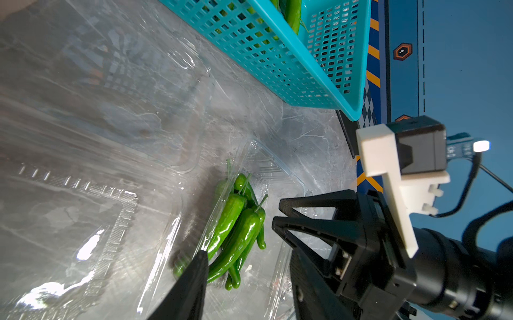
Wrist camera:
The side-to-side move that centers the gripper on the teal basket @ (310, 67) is 55 millimetres to the right.
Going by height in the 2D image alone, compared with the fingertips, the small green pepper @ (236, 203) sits higher.
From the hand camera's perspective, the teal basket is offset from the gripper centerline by 83 millimetres up.
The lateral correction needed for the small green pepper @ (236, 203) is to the left.
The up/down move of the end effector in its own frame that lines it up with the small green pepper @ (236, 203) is 49 millimetres down.
